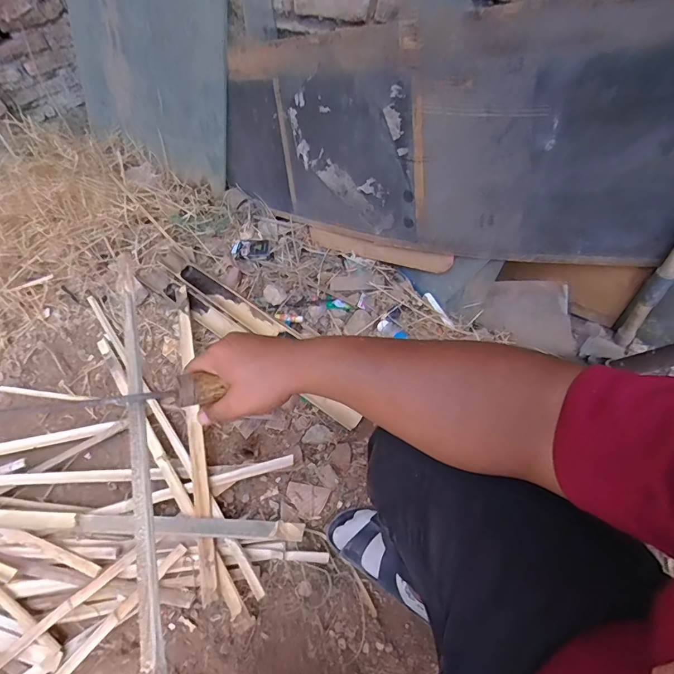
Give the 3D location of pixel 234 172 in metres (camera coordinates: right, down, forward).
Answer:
(-0.331, -0.532, 1.350)

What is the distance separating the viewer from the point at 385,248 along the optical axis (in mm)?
1065

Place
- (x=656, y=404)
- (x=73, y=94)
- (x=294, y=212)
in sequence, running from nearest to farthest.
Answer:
1. (x=656, y=404)
2. (x=294, y=212)
3. (x=73, y=94)

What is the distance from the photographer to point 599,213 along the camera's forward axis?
32.87 inches

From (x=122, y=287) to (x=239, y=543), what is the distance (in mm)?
819

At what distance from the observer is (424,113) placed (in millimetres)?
803

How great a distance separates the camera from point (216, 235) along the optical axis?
127.7 cm

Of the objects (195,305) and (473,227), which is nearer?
(473,227)

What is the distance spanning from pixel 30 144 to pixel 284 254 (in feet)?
3.23

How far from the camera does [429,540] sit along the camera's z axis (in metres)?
0.39

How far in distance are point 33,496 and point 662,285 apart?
1350 mm

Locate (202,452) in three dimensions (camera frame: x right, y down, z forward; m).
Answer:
(-0.268, 0.230, 0.829)

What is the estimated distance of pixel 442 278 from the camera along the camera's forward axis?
1024mm

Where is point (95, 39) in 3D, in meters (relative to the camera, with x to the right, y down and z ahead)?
(-0.811, -1.000, 1.400)

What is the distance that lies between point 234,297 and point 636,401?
3.149ft

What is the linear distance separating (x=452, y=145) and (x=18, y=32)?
165.6 centimetres

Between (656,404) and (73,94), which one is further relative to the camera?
(73,94)

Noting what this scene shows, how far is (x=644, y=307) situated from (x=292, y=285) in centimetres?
82.1

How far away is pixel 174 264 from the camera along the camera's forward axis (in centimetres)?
117.7

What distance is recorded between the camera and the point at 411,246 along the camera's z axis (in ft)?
3.31

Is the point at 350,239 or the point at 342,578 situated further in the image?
the point at 350,239

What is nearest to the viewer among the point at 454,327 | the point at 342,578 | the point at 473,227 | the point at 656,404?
the point at 656,404

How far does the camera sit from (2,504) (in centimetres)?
83.0
